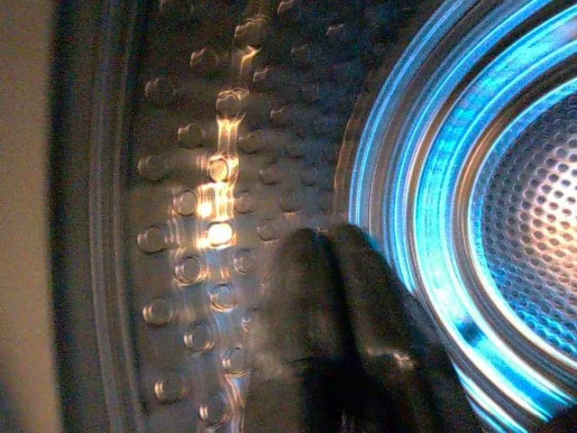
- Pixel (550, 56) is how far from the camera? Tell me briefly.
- The image puts pixel (550, 56) at a depth of 15.6 in.
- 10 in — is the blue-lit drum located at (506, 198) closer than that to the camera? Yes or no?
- no
